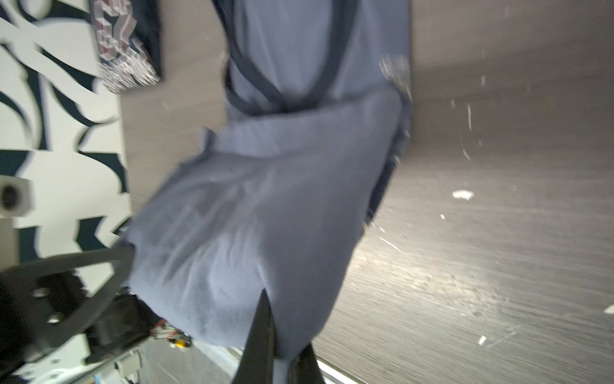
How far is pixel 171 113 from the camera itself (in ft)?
1.423

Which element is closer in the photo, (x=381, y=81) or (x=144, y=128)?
(x=381, y=81)

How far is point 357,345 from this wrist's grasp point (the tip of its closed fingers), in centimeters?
20.7

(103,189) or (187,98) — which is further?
(103,189)

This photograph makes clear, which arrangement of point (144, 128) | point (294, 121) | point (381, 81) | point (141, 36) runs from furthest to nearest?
point (144, 128) → point (141, 36) → point (294, 121) → point (381, 81)

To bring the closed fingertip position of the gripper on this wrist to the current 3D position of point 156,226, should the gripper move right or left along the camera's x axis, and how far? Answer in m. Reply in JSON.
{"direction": "left", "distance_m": 0.133}

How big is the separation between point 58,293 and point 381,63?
1.042 feet

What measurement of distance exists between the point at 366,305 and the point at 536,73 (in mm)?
228

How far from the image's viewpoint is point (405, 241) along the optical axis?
204 millimetres

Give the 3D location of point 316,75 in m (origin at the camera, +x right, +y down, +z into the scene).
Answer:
(0.021, -0.115, 0.226)

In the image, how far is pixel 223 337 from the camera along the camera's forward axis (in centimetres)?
11.2

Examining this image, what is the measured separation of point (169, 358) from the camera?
22.06 inches

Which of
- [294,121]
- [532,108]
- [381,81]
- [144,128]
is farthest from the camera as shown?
[144,128]

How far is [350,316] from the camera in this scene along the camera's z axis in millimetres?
250

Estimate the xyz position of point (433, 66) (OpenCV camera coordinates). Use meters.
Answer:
(0.111, -0.096, 0.174)

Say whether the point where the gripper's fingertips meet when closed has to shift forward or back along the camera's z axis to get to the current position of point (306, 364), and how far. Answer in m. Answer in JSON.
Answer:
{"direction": "back", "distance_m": 0.033}

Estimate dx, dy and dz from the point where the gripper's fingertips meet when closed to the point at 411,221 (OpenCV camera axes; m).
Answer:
(0.107, -0.026, 0.105)

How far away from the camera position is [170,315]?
0.146m

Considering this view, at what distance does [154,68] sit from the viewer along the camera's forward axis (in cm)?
40.6

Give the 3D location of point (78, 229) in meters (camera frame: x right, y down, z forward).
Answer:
(-0.580, 0.092, 0.572)

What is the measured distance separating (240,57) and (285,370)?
310mm

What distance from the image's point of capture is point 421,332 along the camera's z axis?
20.6 cm

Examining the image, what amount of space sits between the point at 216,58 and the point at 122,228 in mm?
592

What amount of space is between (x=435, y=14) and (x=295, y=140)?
149mm

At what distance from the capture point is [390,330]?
22.4 cm

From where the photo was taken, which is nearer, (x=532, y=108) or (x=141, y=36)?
(x=532, y=108)

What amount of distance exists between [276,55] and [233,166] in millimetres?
132
